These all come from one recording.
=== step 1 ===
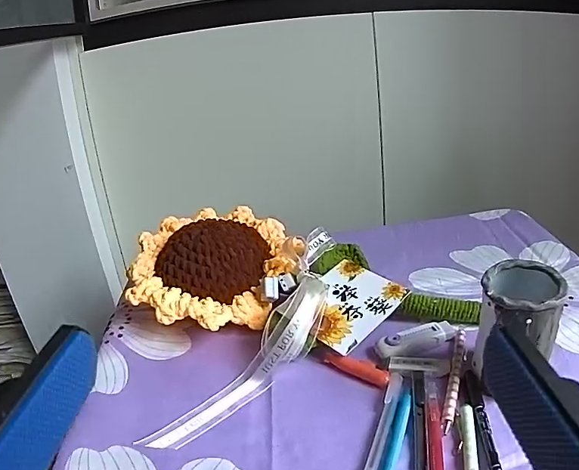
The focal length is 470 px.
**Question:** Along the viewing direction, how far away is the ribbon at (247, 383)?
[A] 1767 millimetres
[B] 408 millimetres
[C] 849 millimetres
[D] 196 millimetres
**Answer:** B

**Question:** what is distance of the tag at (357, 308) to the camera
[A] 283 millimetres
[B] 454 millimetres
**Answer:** B

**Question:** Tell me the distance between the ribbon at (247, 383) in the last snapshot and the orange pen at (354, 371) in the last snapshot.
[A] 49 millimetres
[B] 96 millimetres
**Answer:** B

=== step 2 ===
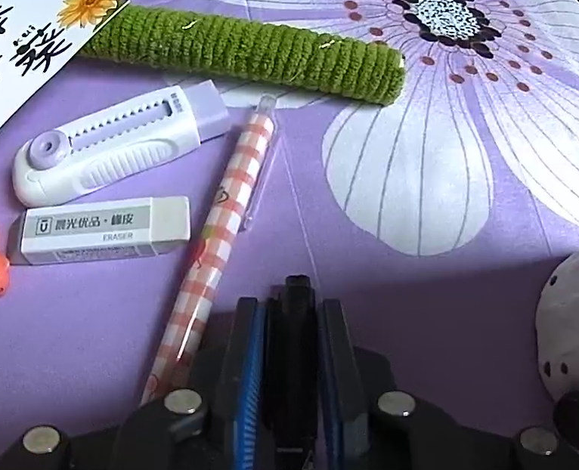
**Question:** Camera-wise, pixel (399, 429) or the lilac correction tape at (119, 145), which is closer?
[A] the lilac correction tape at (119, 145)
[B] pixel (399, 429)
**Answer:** B

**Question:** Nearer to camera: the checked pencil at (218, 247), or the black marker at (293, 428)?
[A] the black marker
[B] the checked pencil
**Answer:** A

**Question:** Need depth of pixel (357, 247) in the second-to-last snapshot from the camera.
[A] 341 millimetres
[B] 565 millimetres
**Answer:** B

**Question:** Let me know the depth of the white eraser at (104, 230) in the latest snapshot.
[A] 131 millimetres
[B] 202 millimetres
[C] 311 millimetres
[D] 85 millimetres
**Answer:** A

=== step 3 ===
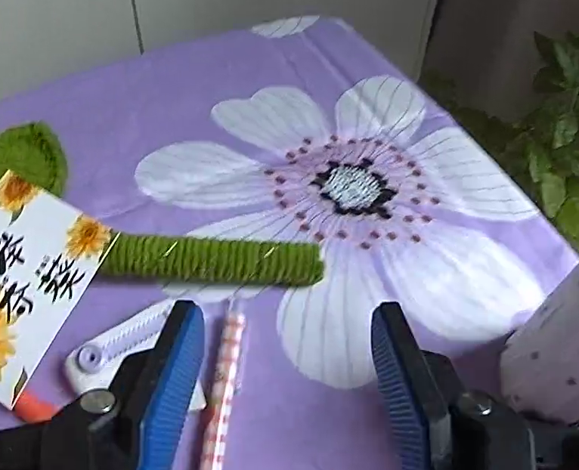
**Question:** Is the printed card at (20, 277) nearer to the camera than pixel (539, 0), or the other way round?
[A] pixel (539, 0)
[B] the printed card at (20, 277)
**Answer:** B

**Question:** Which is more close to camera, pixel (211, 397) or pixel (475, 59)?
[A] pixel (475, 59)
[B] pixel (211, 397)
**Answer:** B

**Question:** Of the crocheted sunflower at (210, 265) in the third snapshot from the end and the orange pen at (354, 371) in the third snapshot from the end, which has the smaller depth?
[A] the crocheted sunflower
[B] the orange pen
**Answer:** B

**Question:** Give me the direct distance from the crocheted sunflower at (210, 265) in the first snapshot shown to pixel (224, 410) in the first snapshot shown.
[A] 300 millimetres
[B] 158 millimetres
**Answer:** B

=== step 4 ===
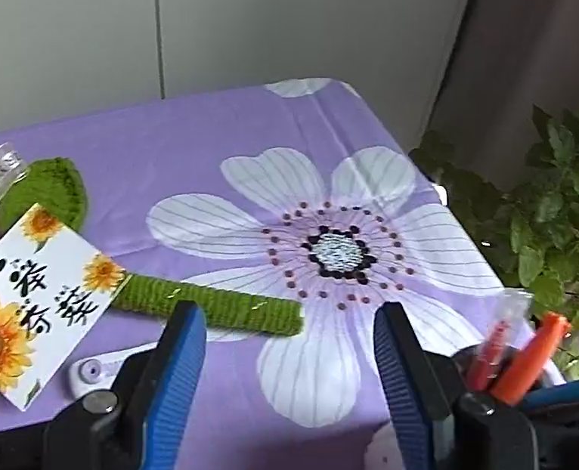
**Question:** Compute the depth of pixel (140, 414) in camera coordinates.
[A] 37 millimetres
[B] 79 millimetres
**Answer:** B

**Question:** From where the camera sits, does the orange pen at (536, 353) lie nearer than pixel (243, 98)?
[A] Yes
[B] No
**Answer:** A

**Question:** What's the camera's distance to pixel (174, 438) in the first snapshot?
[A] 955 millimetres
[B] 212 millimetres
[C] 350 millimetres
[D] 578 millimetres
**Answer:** C

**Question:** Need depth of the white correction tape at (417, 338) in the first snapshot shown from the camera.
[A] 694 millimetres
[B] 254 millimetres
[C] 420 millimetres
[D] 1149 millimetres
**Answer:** C

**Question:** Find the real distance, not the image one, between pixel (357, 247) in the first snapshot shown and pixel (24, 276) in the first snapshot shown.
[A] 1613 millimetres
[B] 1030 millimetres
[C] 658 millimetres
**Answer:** C

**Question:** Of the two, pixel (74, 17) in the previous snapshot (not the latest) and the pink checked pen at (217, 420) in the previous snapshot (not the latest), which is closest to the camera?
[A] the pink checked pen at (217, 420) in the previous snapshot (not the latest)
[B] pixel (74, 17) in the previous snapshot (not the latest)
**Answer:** A

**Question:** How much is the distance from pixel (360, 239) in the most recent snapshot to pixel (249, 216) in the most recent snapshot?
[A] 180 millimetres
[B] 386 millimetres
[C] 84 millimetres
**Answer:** C

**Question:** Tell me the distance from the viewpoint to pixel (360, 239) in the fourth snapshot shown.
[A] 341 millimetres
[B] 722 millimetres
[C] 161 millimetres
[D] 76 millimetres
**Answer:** A

